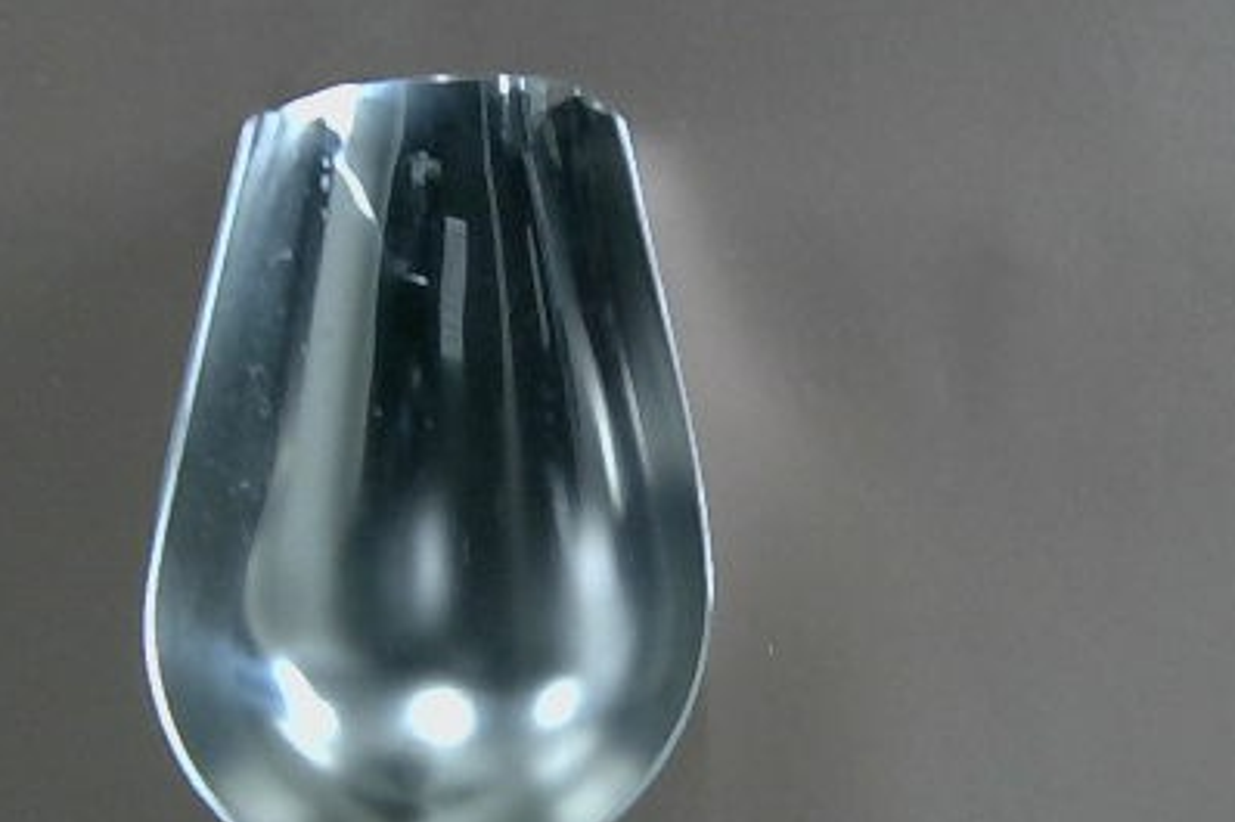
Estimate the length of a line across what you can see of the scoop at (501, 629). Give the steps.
True size ~ 10.3 cm
Opposite edges: (147, 629), (705, 629)
Size in the image = 705 - 147 = 558 px
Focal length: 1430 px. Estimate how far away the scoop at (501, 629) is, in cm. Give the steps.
Distance = focal length * true size / size in the image = 1430 * 10.3 / 558 = 26.4 cm
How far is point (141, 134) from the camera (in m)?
0.283
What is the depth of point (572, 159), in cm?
27.0
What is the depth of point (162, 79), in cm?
28.2
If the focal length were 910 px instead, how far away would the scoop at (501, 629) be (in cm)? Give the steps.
Distance = focal length * true size / size in the image = 910 * 10.3 / 558 = 16.8 cm
